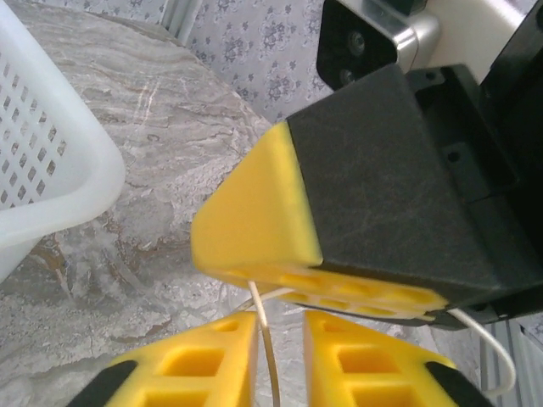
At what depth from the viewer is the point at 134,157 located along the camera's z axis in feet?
1.046

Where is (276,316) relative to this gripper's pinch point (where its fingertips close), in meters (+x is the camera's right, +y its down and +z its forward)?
(-0.001, 0.059, 0.184)

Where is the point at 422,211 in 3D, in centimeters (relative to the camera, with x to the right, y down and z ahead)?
(2.9, 0.2, 6.6)

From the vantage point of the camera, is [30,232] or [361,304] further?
[30,232]

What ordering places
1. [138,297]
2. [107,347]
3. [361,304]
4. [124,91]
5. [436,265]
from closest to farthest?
[436,265] → [361,304] → [107,347] → [138,297] → [124,91]

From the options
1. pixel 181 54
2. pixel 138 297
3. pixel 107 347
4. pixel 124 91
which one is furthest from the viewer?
pixel 181 54

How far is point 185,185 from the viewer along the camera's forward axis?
329 mm

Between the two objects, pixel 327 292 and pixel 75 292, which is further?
pixel 75 292

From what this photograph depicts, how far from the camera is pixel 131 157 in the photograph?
31.7 centimetres

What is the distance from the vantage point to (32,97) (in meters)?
0.170

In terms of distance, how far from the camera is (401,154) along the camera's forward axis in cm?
7.1

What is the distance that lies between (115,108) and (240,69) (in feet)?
1.047

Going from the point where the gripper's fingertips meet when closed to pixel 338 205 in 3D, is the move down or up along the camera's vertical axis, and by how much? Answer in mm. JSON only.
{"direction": "up", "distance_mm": 35}

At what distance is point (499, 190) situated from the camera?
0.075 m

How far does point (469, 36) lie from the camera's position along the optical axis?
10.7 cm

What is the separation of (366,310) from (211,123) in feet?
1.279

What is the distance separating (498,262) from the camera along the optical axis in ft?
0.223

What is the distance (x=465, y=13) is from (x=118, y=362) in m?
0.136

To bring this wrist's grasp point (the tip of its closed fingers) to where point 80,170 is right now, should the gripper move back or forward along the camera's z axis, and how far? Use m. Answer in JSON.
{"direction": "forward", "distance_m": 0.059}

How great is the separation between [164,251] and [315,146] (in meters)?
0.218

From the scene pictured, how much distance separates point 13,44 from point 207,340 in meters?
0.199

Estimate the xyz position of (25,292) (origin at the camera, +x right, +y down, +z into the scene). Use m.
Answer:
(-0.146, 0.051, 0.192)

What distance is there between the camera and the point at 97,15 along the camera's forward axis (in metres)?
0.484

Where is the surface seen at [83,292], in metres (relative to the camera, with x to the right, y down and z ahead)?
(-0.122, 0.056, 0.209)

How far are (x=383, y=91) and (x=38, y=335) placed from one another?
21.1 cm

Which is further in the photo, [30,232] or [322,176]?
[30,232]

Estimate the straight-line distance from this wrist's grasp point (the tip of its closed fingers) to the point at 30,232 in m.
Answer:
0.091
